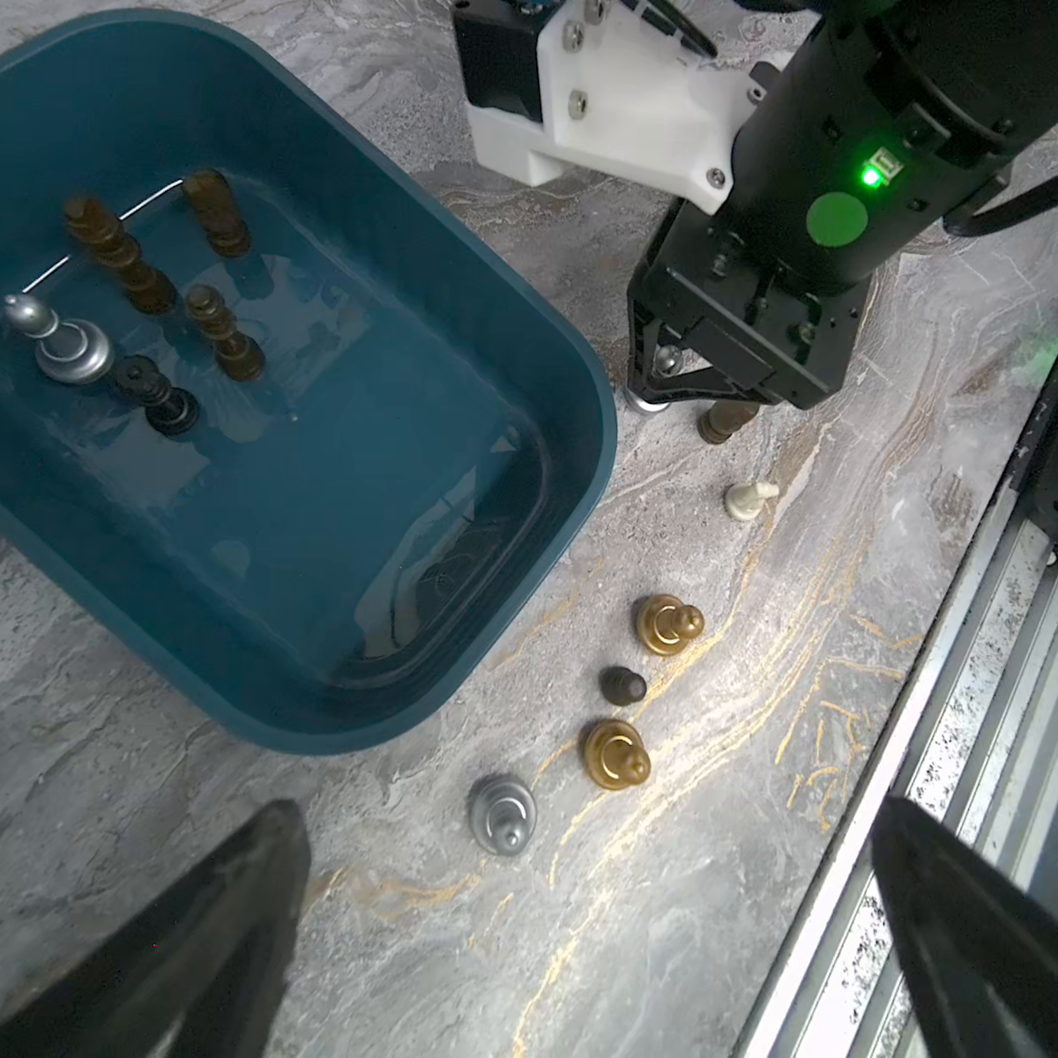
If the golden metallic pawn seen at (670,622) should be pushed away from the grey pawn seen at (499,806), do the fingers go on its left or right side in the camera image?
Left
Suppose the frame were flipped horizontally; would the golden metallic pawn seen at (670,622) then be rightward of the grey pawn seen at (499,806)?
No
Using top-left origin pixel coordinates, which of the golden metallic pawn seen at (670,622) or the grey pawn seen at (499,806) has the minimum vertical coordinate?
The golden metallic pawn
